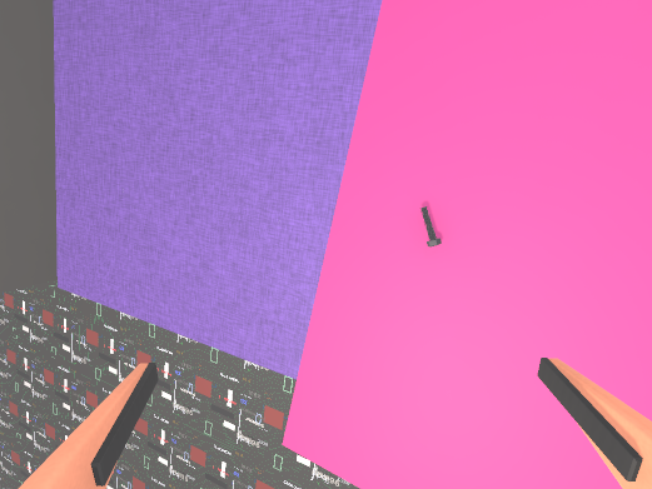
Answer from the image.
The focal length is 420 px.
The 3D distance between point column 85, row 173 and the bolt @ column 429, row 228 comes to 40.2 cm.
In camera coordinates, the bolt @ column 429, row 228 has a depth of 32.5 cm.
Of point column 219, row 382 and point column 85, row 173, the shallower in depth is point column 85, row 173.
The distance of point column 378, row 483 from point column 363, row 29 is about 39.0 cm.
